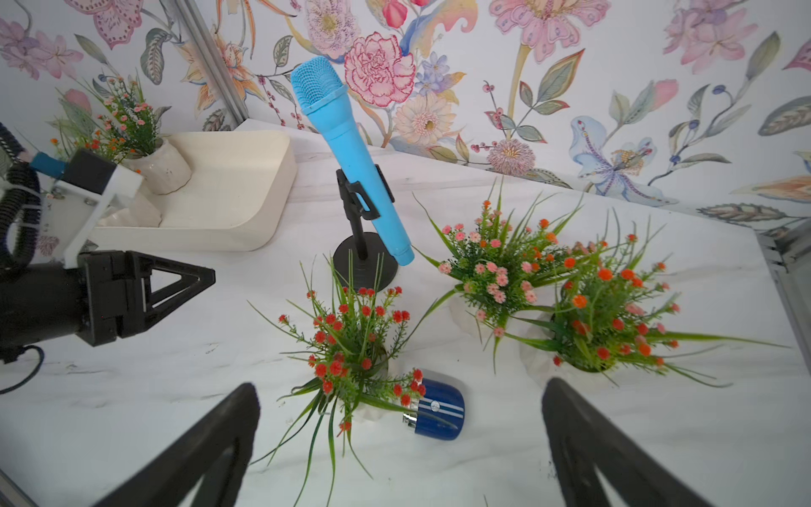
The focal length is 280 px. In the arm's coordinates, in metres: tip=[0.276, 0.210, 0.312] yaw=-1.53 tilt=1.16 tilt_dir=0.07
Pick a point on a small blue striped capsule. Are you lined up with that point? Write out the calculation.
Small blue striped capsule: pixel (436, 410)
Going straight down, the gripper lands at: (414, 469)
Gap right in the image ≈ 0.027 m
Gap up in the image ≈ 0.049 m
Image right, in the arm's axes = (cos(yaw), sin(yaw)) = (cos(-1.53), sin(-1.53)) = (0.041, -0.999)
Image up, in the arm's axes = (-sin(yaw), cos(yaw)) = (0.999, 0.041)
Move = gap right · image right + gap up · image up = 0.027 · (0.041, -0.999) + 0.049 · (0.999, 0.041) = (0.050, -0.025) m
New position = tip + move = (0.276, 0.210) + (0.050, -0.025) = (0.326, 0.185) m
Length of the move = √(0.050² + (-0.025)²) = 0.056 m
Lined up (within 0.02 m)? 0.056 ≥ 0.02, so no
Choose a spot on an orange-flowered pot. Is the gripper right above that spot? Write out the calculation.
Orange-flowered pot: pixel (605, 307)
Going straight down, the gripper lands at: (414, 469)
Gap right in the image ≈ 0.177 m
Gap up in the image ≈ 0.101 m
Image right, in the arm's axes = (cos(yaw), sin(yaw)) = (cos(-1.53), sin(-1.53)) = (0.041, -0.999)
Image up, in the arm's axes = (-sin(yaw), cos(yaw)) = (0.999, 0.041)
Move = gap right · image right + gap up · image up = 0.177 · (0.041, -0.999) + 0.101 · (0.999, 0.041) = (0.108, -0.173) m
New position = tip + move = (0.276, 0.210) + (0.108, -0.173) = (0.384, 0.037) m
Length of the move = √(0.108² + (-0.173)²) = 0.204 m
Lined up (within 0.02 m)? 0.204 ≥ 0.02, so no
